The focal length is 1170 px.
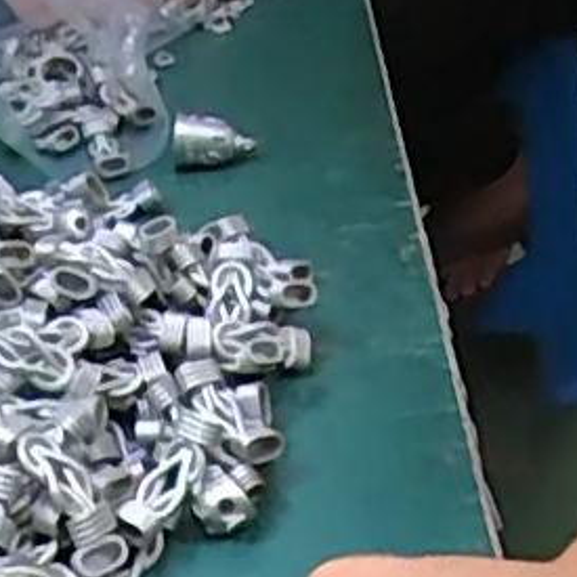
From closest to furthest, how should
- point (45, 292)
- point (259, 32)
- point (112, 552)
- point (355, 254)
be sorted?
1. point (112, 552)
2. point (45, 292)
3. point (355, 254)
4. point (259, 32)

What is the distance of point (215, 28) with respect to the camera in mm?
656

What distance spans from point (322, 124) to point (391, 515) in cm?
24.6

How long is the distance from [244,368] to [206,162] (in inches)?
6.62

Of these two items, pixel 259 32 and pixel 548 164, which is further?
pixel 548 164

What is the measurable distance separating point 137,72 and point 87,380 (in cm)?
23.0

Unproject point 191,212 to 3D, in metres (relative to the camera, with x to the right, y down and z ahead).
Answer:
(-0.044, -0.034, 0.529)

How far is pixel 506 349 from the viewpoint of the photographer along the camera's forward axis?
4.362 feet

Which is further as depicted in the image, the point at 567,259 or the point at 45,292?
the point at 567,259

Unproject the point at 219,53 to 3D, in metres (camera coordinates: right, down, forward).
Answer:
(-0.038, -0.128, 0.640)

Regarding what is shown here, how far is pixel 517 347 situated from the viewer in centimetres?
133.8

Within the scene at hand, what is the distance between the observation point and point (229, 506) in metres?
0.355

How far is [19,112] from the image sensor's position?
594mm

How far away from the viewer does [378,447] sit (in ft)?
1.268

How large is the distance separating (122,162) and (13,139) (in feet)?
0.225

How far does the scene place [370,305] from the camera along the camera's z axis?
17.77 inches

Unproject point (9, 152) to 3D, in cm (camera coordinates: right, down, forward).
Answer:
(-13.8, -6.7, 57.1)

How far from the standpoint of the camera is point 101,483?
347 mm

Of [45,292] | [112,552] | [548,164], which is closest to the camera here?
[112,552]

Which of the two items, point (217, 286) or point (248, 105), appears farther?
point (248, 105)

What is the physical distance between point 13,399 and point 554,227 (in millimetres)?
1026

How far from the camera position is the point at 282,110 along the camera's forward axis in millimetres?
570

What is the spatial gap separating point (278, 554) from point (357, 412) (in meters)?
0.071
